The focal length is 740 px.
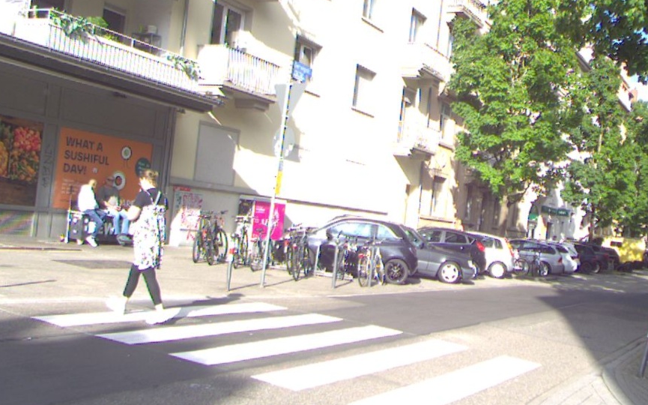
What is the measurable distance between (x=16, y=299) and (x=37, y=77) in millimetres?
8285

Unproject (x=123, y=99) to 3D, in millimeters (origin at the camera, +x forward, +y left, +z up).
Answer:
(18279, 4703, 2346)

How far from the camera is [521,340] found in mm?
10598

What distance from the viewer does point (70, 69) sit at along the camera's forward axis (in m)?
14.9

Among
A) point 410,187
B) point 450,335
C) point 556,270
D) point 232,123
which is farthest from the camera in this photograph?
point 410,187

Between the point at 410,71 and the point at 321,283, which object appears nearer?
the point at 321,283

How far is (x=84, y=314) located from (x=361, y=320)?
3.76m

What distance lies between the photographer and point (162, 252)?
8702mm

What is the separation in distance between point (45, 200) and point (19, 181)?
2.60 feet

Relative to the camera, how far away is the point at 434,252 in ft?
66.9

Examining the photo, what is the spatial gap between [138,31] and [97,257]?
24.5ft

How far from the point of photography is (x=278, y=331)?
914 cm

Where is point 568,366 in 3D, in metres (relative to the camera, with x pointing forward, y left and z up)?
(9.11, -3.13, -2.01)

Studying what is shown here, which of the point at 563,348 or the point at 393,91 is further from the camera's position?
the point at 393,91

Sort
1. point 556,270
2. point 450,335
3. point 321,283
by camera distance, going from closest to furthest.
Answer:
point 450,335, point 321,283, point 556,270

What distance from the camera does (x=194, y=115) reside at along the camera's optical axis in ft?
67.4

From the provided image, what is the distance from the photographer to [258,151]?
2300 cm

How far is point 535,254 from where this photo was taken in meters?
29.9

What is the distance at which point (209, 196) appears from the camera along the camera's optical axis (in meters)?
21.3

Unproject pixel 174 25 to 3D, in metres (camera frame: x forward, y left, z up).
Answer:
(19.68, 3.78, 4.36)

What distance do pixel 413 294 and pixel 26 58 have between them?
346 inches

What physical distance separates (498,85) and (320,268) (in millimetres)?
12309

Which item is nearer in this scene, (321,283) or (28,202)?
(321,283)
